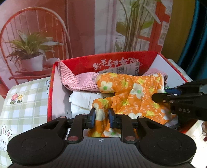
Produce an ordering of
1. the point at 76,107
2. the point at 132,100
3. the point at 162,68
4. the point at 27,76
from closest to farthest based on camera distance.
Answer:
the point at 76,107 → the point at 132,100 → the point at 162,68 → the point at 27,76

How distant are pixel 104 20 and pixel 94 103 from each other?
35.4cm

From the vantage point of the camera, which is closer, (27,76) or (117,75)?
(117,75)

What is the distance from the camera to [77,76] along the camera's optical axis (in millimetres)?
229

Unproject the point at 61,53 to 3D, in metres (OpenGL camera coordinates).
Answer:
(-0.193, 0.163, -0.417)

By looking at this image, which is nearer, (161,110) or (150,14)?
(161,110)

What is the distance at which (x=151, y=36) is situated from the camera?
403mm

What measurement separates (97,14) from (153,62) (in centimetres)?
28.4

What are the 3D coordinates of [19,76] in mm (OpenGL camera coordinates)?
(-513, 70, -439)

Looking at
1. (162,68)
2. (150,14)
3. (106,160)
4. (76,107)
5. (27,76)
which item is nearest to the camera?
(106,160)

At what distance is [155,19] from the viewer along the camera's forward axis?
329 millimetres

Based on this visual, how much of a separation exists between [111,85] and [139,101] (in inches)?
2.67

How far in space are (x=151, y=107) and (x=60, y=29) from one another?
0.422m

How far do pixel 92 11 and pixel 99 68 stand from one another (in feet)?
0.834

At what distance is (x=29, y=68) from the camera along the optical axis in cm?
42.3

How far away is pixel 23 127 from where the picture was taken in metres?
0.217

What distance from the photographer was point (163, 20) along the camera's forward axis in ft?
1.072

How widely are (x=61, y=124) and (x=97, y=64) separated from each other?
0.191 metres

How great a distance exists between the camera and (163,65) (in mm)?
247

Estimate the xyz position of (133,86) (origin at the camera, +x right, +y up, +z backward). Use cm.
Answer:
(6.7, 0.1, -19.6)

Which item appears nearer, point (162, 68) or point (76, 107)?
point (76, 107)

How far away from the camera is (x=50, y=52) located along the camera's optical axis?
39.4 centimetres

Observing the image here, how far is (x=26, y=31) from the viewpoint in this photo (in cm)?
27.9
